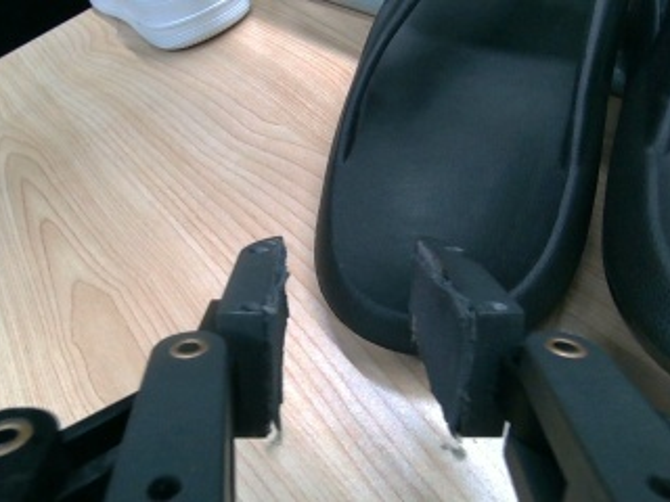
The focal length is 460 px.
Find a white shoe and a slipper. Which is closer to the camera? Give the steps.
White shoe: at (176, 24), depth ~ 31.1 cm
Slipper: at (465, 155), depth ~ 16.5 cm
Comparison: 16.5 < 31.1
Answer: slipper
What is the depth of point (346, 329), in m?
0.166
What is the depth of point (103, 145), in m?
0.279
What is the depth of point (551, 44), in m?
0.181
